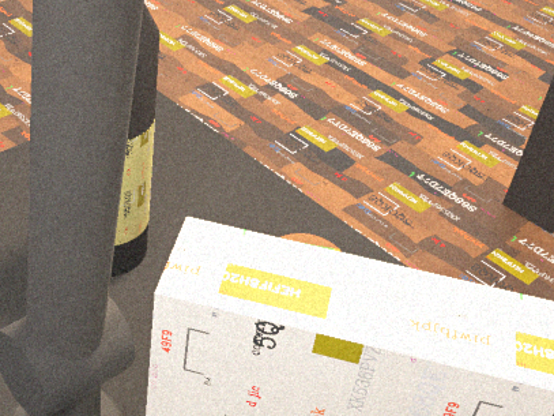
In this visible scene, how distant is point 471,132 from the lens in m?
2.23

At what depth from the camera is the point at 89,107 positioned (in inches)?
16.64

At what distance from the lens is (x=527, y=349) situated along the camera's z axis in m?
0.41

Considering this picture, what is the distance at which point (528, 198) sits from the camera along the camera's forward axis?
1.96 m

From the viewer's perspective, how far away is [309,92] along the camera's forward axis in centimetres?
227.4

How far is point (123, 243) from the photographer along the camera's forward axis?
31.53 inches

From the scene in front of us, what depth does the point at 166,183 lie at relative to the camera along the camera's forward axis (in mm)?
939
